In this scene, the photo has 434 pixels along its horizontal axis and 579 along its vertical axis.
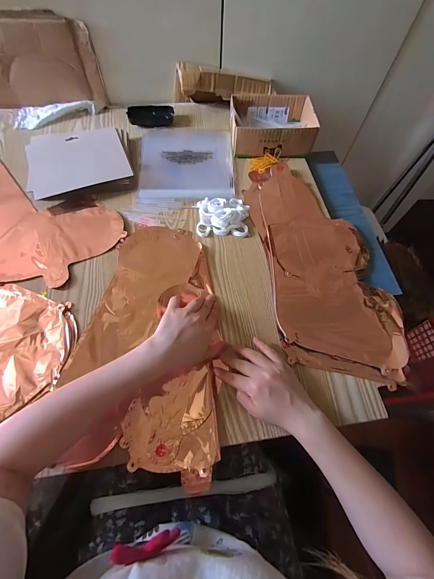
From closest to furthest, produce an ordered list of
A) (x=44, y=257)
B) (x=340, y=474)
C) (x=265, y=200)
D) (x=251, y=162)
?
(x=340, y=474)
(x=44, y=257)
(x=265, y=200)
(x=251, y=162)

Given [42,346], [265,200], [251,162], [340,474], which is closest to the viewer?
[340,474]

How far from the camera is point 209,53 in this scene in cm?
68.2

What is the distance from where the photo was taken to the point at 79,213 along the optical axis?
0.570m

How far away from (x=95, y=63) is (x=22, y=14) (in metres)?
0.144

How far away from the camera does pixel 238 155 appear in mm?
641

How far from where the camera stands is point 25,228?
0.552m

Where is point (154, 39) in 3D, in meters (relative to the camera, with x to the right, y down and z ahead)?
(-0.146, -0.583, 0.649)

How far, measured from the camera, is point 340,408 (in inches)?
16.22

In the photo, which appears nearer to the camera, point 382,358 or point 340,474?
point 340,474

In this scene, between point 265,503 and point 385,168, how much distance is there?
1.145 metres

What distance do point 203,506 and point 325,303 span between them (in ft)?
1.305

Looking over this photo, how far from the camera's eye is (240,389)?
39.3cm

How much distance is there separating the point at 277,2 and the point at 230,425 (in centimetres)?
86.8

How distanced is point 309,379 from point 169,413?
0.216 metres

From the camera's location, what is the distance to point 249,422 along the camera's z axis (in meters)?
0.398

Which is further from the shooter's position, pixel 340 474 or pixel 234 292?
pixel 234 292

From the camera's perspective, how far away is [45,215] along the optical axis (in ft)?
1.862

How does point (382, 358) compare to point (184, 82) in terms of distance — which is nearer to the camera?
point (382, 358)

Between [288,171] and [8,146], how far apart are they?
0.652 meters

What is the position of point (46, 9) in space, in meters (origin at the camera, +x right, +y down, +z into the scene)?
(-0.346, -0.569, 0.565)

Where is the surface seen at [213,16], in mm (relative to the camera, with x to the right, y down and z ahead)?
(-8, -610, 621)

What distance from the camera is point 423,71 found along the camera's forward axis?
2.607 feet
